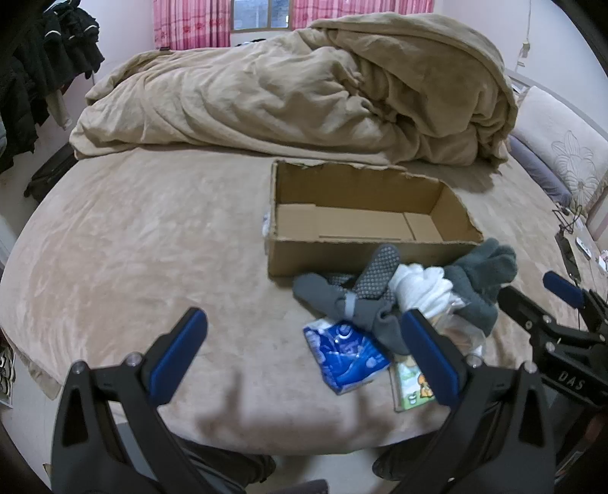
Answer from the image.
Q: point column 403, row 153 further than 34 inches from cam
Write 1 for yes and 0 for no.
A: 0
Q: Looking at this photo, is point column 296, row 99 or point column 113, row 322 farther from where the picture was taken?
A: Point column 296, row 99.
Q: Report the depth value at point column 159, row 171.
A: 14.6 inches.
Q: what depth is point column 168, row 172 at
A: 14.5 inches.
Q: Is point column 357, row 407 in excess of 4 inches from the lens? Write 1 for yes and 0 for no.
A: 1
Q: Could you tell me how far apart point column 330, row 423 and point column 168, row 172 really are?
A: 17.7 inches.
Q: please estimate depth for point column 330, row 423
A: 6.4 inches.
